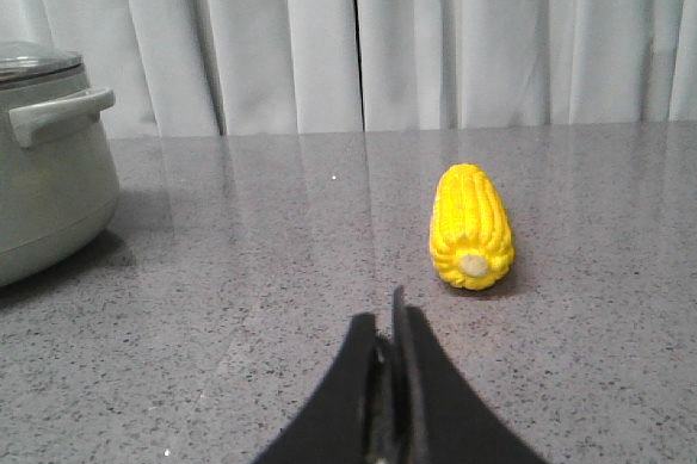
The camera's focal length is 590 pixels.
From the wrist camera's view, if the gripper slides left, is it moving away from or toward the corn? away from
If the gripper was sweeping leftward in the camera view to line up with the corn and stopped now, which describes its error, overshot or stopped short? overshot
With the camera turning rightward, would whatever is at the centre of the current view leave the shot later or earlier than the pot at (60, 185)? later
